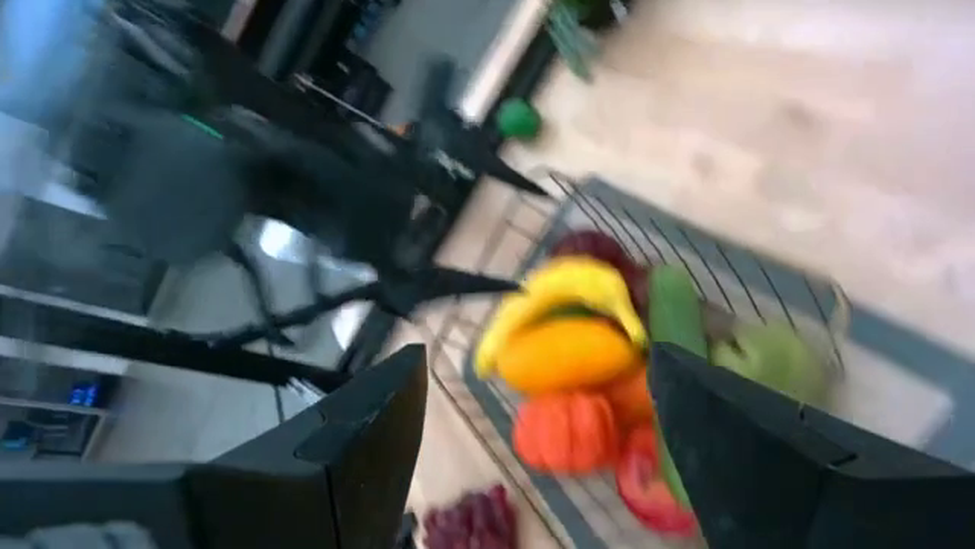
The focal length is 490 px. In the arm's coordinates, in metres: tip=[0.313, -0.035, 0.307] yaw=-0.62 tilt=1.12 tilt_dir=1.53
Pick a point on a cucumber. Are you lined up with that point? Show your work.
Cucumber: at (675, 302)
Spot straight below the gripper: (898, 473)
Offset right in the picture ≈ -0.073 m
Offset up in the picture ≈ 0.110 m
Picture right, in the arm's axes = (cos(yaw), sin(yaw)) = (cos(-0.62), sin(-0.62)) = (0.814, -0.581)
Picture up, in the arm's axes = (-sin(yaw), cos(yaw)) = (0.581, 0.814)
Move = offset right × picture right + offset up × picture up = -0.073 × (0.814, -0.581) + 0.110 × (0.581, 0.814) = (0.004, 0.132) m
New position = tip + move = (0.313, -0.035) + (0.004, 0.132) = (0.317, 0.097) m
Length of the move = √(0.004² + 0.132²) = 0.132 m
Lined up (within 0.02 m)? 0.132 ≥ 0.02, so no
